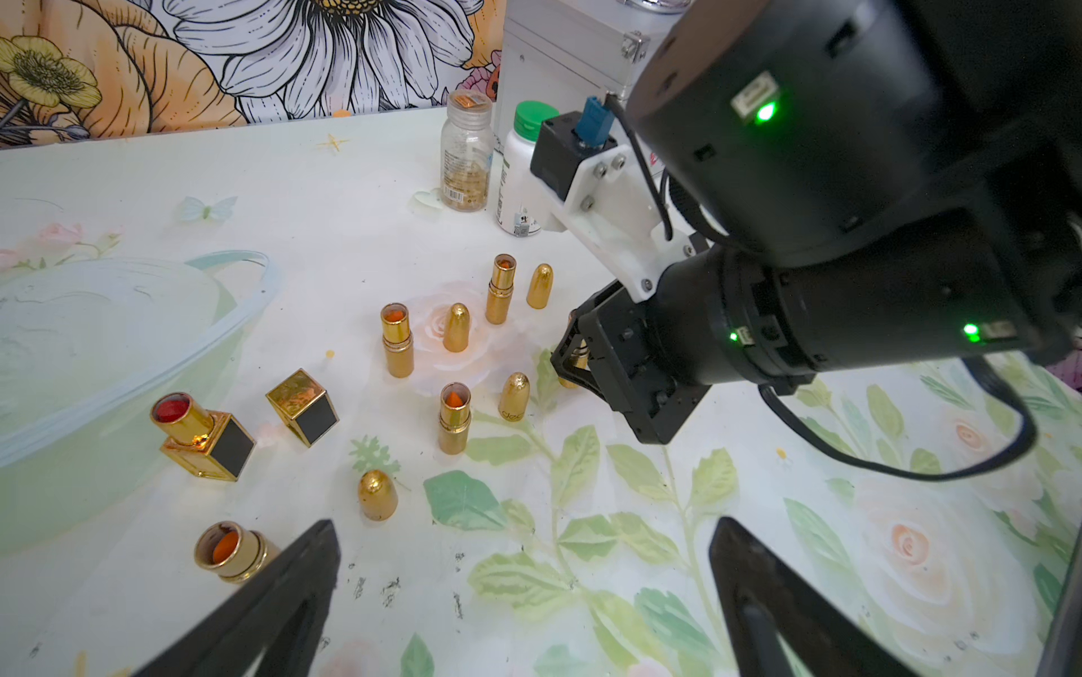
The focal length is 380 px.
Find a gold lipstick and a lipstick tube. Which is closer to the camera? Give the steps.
Gold lipstick: at (208, 445), depth ~ 19.4 cm
Lipstick tube: at (396, 316), depth ~ 23.9 cm
Comparison: 19.4 < 23.9
Closer: gold lipstick
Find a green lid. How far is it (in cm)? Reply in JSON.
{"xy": [527, 128], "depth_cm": 31.9}
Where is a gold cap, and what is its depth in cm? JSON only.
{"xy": [377, 492], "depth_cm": 19.9}
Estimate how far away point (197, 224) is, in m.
0.33
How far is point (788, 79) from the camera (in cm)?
7.4
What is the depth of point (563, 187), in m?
0.18
